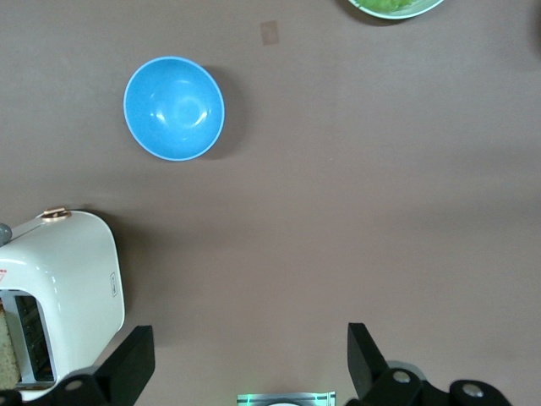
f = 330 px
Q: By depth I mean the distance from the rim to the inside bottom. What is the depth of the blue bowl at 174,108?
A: 5.1 cm.
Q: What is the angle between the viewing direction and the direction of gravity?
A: 16°.
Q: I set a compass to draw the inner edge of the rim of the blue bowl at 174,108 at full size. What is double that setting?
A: 12.7 cm.
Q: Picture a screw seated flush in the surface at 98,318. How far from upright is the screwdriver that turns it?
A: 88°.
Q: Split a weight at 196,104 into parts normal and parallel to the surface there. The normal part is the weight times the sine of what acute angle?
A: 86°.
